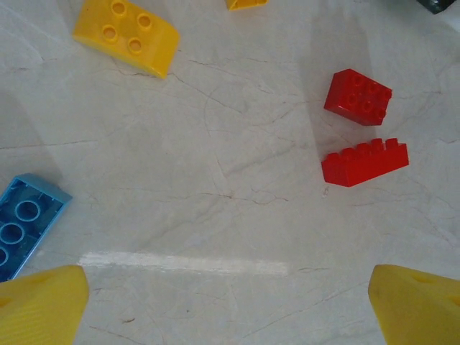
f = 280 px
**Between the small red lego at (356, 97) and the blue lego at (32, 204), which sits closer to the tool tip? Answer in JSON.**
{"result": "blue lego"}

